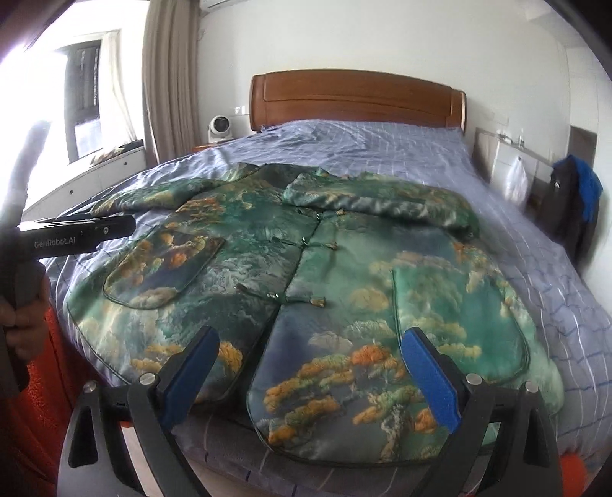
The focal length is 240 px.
Pixel 336,238 appears at a camera distance of 30 centimeters.
As for pixel 179,413 and pixel 396,238, the farther away is pixel 396,238.
Taking depth into account, pixel 396,238 and pixel 170,304 are 28 centimeters apart.
From where the picture was taken, pixel 170,304 is about 20 centimeters away.
From the viewpoint of this photo, pixel 152,156 is 167 centimeters away.
From the camera's viewpoint, the closer of pixel 362,122 and pixel 280,461 is pixel 280,461.
